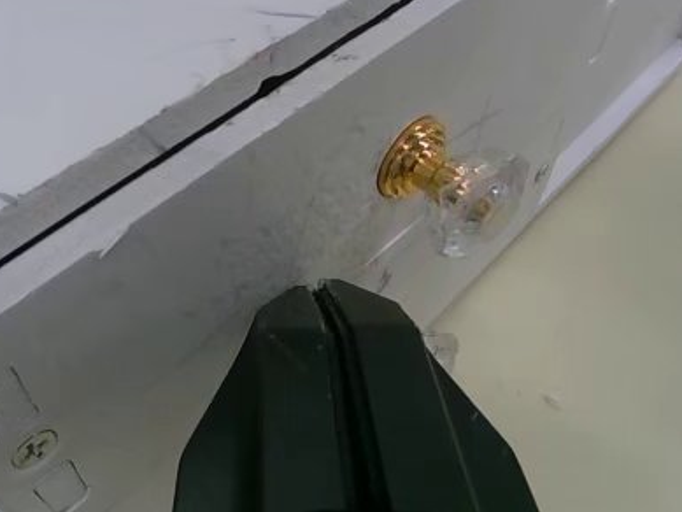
Question: The spot at (481,149) is how far from the camera in centimetres? Tell me briefly.
Answer: I'd say 13.1 centimeters.

Question: How far is the spot at (372,339) to the spot at (481,149) in centimetres? Tell me briefly.
Answer: I get 6.1 centimeters.

Question: What distance is the spot at (342,137) from the camera at in centimetres? Tell me briefly.
Answer: Roughly 8.9 centimeters.

Question: How far is the spot at (342,137) from the spot at (468,139) in centimetres? Tell me briefly.
Answer: It comes to 4.1 centimeters.

Question: How far is the spot at (468,139) from me, looking through this camera in centimetres? Tell me briefly.
Answer: The depth is 12.3 centimeters.

Question: Estimate how far from the lens the spot at (202,484) is. Answer in centimetres. Tell me briefly.
Answer: 6.5 centimeters, roughly.

Question: Please give distance of the spot at (69,184) from the spot at (372,55). Answer in centimetres. Tell me briefly.
Answer: It's about 4.0 centimeters.

Question: From the camera, how far is the spot at (372,339) in centimetres? Tell me briefly.
Answer: The spot at (372,339) sits about 8.1 centimeters away.

